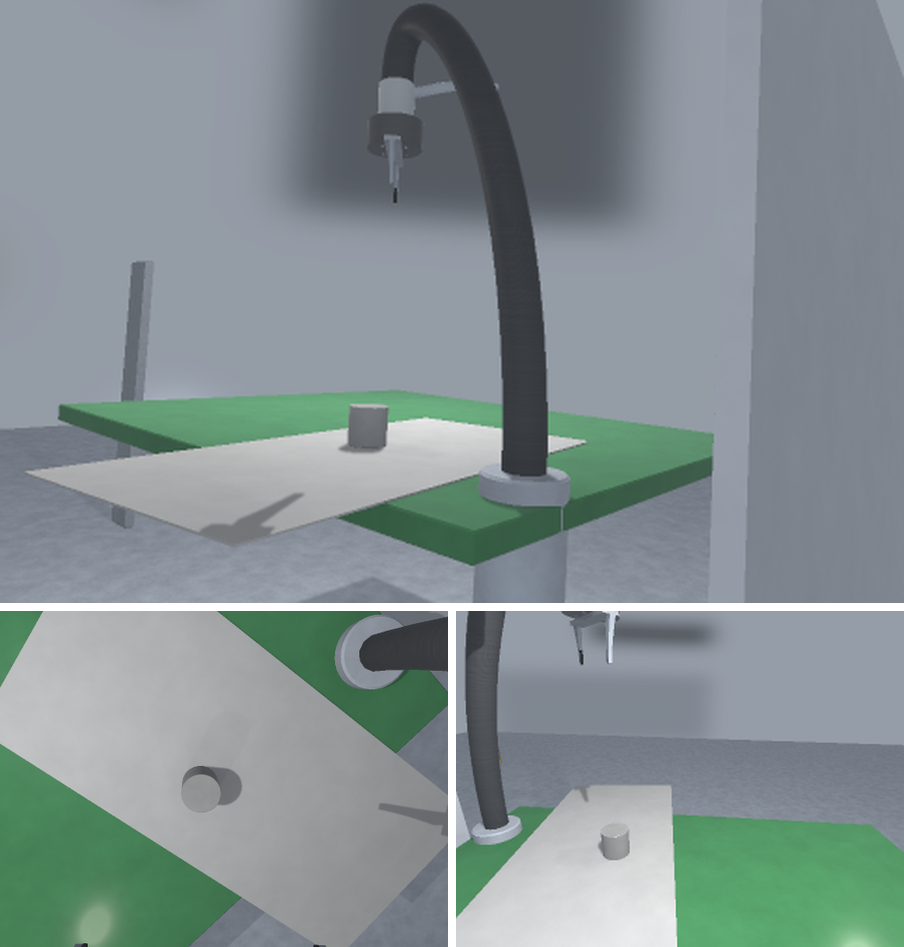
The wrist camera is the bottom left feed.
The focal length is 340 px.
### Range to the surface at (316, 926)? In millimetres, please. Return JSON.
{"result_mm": 564}

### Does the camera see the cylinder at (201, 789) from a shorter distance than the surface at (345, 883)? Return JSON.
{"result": true}

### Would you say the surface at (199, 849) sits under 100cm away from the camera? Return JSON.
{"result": true}

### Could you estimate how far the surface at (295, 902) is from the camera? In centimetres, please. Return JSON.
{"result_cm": 54.9}

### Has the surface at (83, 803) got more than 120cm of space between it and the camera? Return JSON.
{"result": false}

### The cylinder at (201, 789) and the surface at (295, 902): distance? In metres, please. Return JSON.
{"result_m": 0.257}

